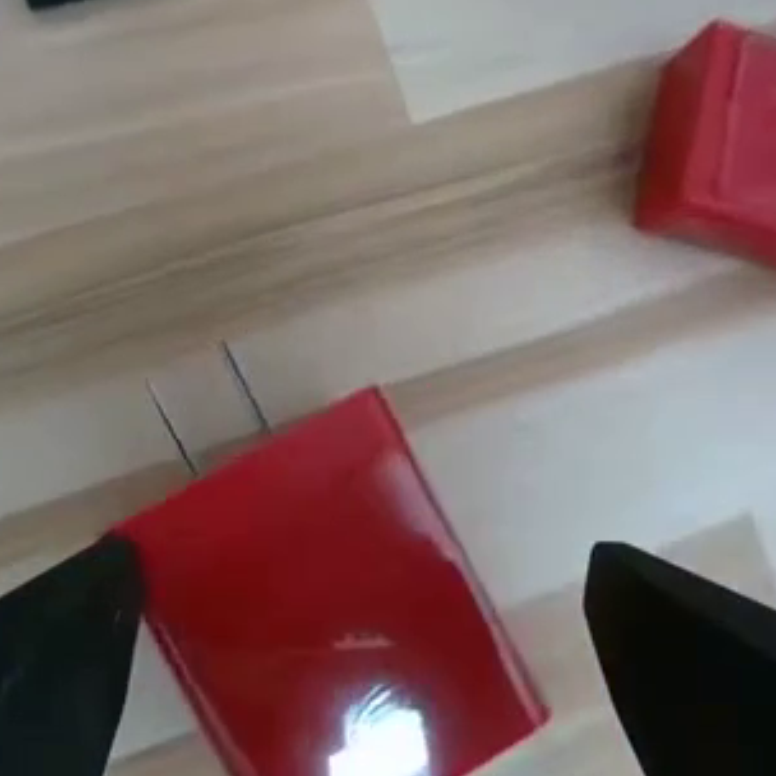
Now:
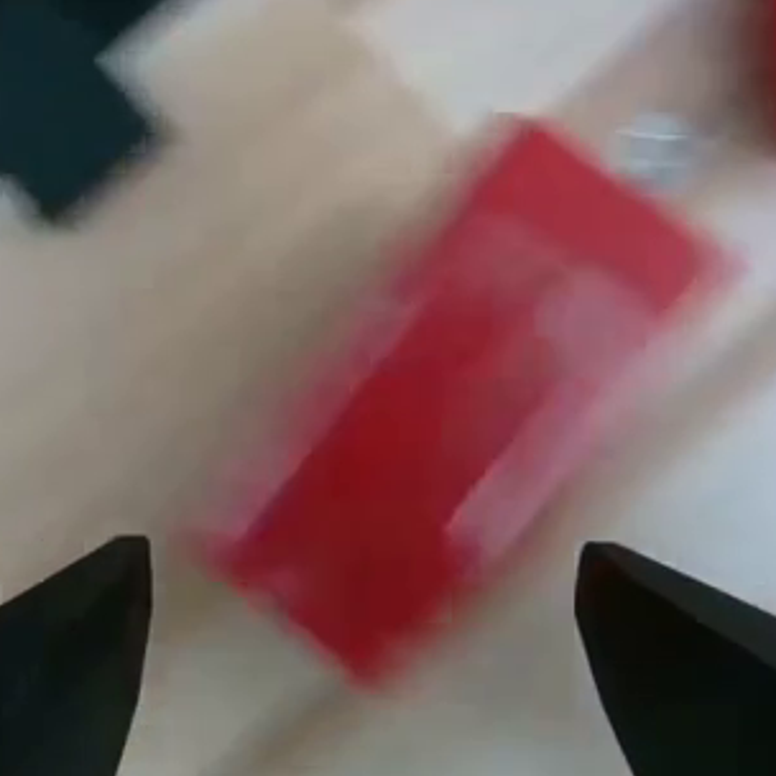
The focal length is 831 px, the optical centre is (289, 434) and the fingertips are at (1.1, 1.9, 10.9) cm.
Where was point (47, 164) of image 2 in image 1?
out of view
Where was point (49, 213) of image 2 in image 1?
[35, 2]
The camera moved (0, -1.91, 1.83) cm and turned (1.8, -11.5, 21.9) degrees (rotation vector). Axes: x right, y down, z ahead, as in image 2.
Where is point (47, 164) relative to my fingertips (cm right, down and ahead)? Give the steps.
Same point in image 1: out of view, so can't triangulate
Estimated depth ≈ 13.0 cm
Right of the camera = (x − centre x) × depth / focal length = (47 − 289) × 13.0 / 831 = -3.8 cm
Down from the camera = (y − centre y) × depth / focal length = (164 − 434) × 13.0 / 831 = -4.2 cm
From the fingertips = (right, down, depth) − fingertips = (-3.8, -4.2, 13.0) − (1.1, 1.9, 10.9) = (-4.9, -6.1, 2.1) cm
Between the fingers? no
